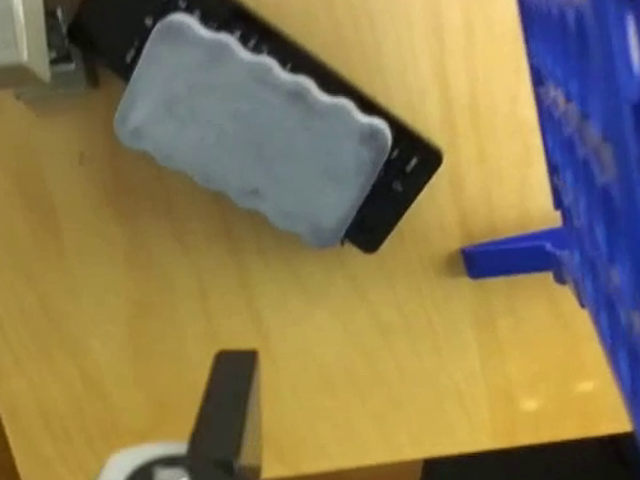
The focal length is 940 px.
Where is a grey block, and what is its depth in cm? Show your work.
Pixel: (236, 122)
Opposite edges: (136, 68), (366, 192)
Apparent size = √((366 − 136)² + (192 − 68)²) = 261 px
True size ≈ 10.2 cm
Distance from the camera = focal length × true size / apparent size = 940 × 10.2 / 261 = 36.7 cm
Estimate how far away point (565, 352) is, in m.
0.429
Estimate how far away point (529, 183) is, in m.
0.410
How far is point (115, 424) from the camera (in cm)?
47.0
